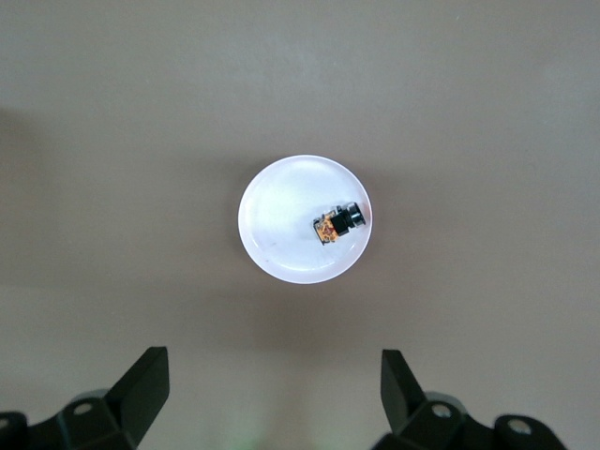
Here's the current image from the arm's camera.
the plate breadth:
18.4 centimetres
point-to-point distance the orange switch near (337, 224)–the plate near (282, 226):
8.0 centimetres
